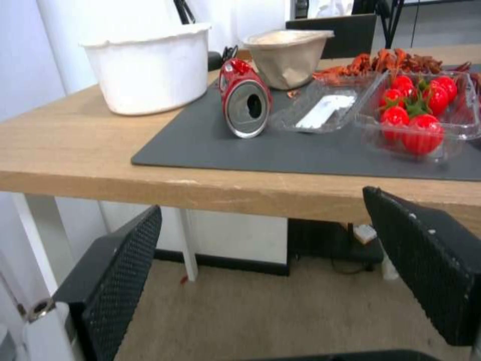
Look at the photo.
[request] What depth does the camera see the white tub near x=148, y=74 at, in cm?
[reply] About 37.9 centimetres.
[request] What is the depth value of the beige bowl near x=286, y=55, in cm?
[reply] I'd say 40.4 centimetres.
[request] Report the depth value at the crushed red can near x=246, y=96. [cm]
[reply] The crushed red can near x=246, y=96 sits about 28.6 centimetres away.
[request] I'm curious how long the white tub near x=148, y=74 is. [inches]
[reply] Somewhere around 7.2 inches.
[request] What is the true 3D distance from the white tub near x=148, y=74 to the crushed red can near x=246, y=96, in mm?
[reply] Close to 184 millimetres.
